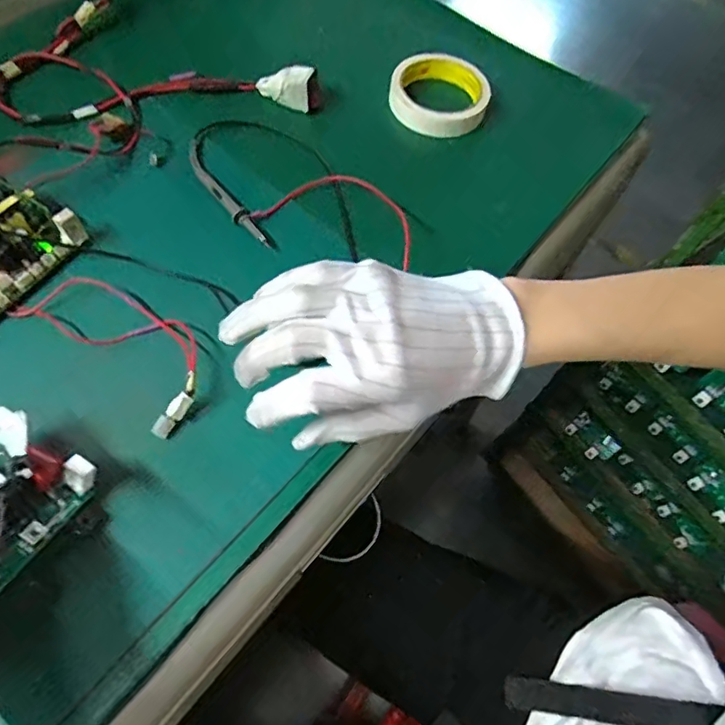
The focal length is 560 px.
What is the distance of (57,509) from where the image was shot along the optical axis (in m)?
0.325

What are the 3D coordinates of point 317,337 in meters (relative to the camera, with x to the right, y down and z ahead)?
(-0.024, -0.013, 0.289)

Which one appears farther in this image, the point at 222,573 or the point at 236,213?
the point at 236,213

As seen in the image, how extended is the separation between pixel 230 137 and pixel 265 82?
0.245ft

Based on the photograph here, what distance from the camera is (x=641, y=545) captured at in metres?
0.864

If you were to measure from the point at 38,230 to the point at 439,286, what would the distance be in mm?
303

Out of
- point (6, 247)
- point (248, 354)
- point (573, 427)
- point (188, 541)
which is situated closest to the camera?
point (248, 354)

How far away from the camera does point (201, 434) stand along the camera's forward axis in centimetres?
37.3

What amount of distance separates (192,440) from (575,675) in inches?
14.97

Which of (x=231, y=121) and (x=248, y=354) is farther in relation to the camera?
(x=231, y=121)

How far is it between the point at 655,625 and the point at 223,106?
0.610 meters

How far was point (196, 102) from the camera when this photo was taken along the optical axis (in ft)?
1.744

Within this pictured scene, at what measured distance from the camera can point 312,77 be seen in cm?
51.9

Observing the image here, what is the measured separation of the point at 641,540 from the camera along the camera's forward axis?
2.821ft

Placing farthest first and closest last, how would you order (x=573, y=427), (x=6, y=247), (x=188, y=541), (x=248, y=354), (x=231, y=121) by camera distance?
(x=573, y=427)
(x=231, y=121)
(x=6, y=247)
(x=188, y=541)
(x=248, y=354)

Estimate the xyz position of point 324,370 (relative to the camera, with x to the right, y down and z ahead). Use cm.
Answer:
(-2.0, 0.4, 29.4)

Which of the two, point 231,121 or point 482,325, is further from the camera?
point 231,121

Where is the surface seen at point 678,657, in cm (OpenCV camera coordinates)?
(26.4, 24.7, 46.7)

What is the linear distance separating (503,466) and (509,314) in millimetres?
803

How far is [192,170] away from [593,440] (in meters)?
0.688

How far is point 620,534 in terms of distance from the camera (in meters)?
0.937

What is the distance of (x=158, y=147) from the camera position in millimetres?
494

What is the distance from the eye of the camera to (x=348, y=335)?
0.291m
